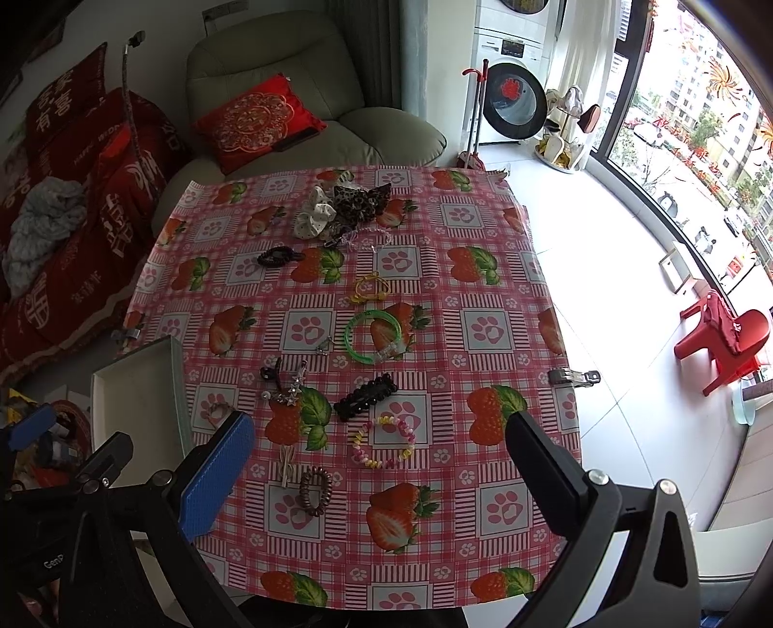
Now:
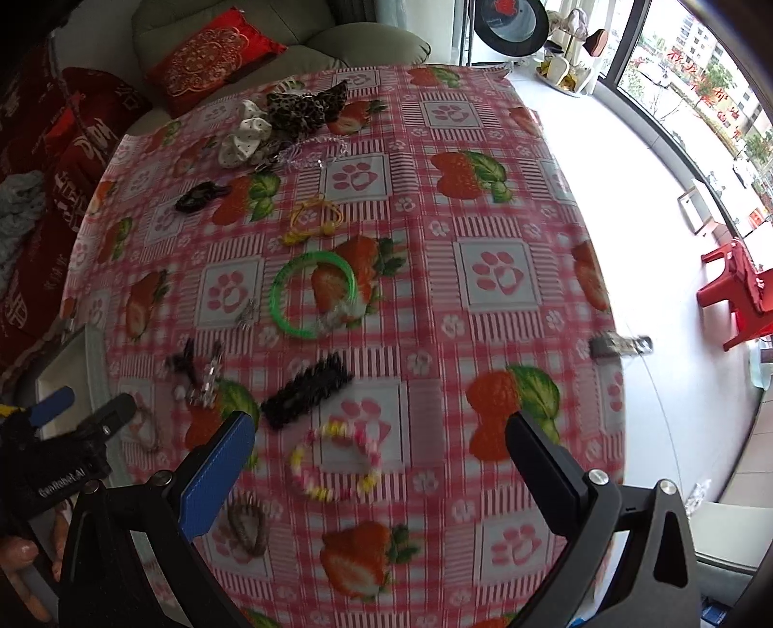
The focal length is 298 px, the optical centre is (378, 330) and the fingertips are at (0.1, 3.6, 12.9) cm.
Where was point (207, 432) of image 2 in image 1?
[285, 424]
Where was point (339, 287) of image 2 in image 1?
[388, 334]
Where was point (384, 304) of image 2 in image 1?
[417, 346]
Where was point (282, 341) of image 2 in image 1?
[350, 365]
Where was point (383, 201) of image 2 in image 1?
[416, 280]
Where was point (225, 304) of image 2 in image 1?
[306, 338]
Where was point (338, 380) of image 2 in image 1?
[389, 390]
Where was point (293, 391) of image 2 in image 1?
[357, 396]
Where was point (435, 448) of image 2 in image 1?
[448, 434]
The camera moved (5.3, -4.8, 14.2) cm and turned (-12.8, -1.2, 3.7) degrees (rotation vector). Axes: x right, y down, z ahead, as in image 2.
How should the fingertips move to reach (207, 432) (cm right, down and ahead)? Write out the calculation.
Same point in image 1: (285, 424)
Lens distortion: too large to triangulate
Depth ≈ 22.6 cm
Right of the camera ≈ -15.5 cm
Down from the camera ≈ 9.3 cm
Offset = (right, down, depth) − fingertips = (-15.5, 9.3, 22.6) − (0.1, 3.6, 12.9) = (-15.6, 5.7, 9.7) cm
Between the fingers? no
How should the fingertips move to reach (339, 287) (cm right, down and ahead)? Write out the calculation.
Same point in image 1: (388, 334)
Lens distortion: small
Corrected for the turn = (388, 334) rotated by (12.8, 1.2, -3.7) degrees = (393, 266)
Parallax in x = 393 − 339 = 54 px
Pixels from centre = 393 − 378 = 15 px
Depth = (focal length × move right − pixels from centre × move ahead) ÷ parallax = (298 × 5.3 − 15 × 14.2) ÷ 54 = (1579.4 − 213) ÷ 54 = 1366.4 ÷ 54 = 25.3 cm
Right of the camera = (x − centre x) × depth ÷ focal length = (339 − 378) × 25.3 ÷ 298 = -3.3 cm
Down from the camera = (y − centre y) × depth ÷ focal length = (287 − 330) × 25.3 ÷ 298 = -3.7 cm
Offset = (right, down, depth) − fingertips = (-3.3, -3.7, 25.3) − (0.1, 3.6, 12.9) = (-3.4, -7.3, 12.4) cm
Between the fingers? no
